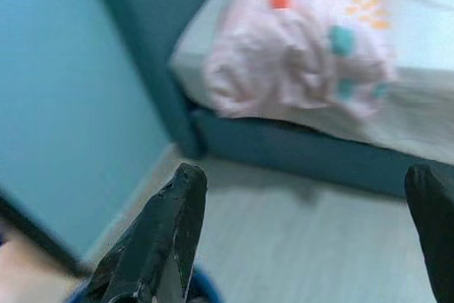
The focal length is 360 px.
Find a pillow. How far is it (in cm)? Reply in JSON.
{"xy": [301, 43], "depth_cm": 62.4}
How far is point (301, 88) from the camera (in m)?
0.69
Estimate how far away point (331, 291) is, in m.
0.85
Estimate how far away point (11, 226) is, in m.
0.77
